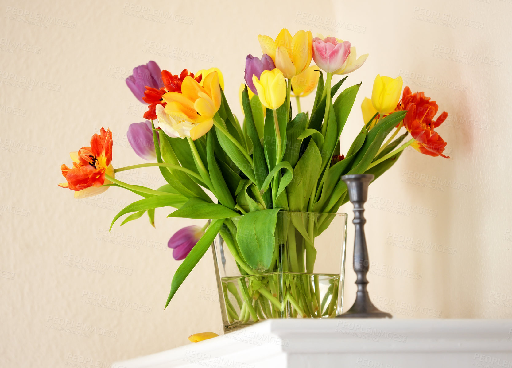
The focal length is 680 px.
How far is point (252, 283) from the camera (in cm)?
81.4
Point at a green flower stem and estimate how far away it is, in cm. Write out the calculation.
Position in the image: (277, 159)
Opposite edges: (274, 207), (277, 112)
Size in pixels = √((277 - 274)² + (207 - 112)²) = 95 px
Actual size ≈ 11.1 cm
Distance = focal length · actual size / size in pixels = 680 · 11.1 / 95 = 79.5 cm
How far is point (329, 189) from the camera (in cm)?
84.4
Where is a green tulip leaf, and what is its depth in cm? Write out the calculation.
Position in the image: (255, 142)
Opposite edges: (246, 85), (260, 188)
Size in pixels = √((260 - 246)² + (188 - 85)²) = 104 px
Actual size ≈ 12.5 cm
Distance = focal length · actual size / size in pixels = 680 · 12.5 / 104 = 81.7 cm
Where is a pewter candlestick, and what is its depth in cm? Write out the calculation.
Position in the image: (360, 249)
Opposite edges: (356, 175), (363, 318)
Size in pixels = √((363 - 356)² + (318 - 175)²) = 143 px
Actual size ≈ 14.9 cm
Distance = focal length · actual size / size in pixels = 680 · 14.9 / 143 = 70.9 cm
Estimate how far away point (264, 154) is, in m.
0.83
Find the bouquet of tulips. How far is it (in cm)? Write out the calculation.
Position in the image: (259, 158)
Opposite edges: (78, 195), (437, 106)
Size in pixels = √((437 - 78)² + (195 - 106)²) = 370 px
Actual size ≈ 45.1 cm
Distance = focal length · actual size / size in pixels = 680 · 45.1 / 370 = 82.9 cm
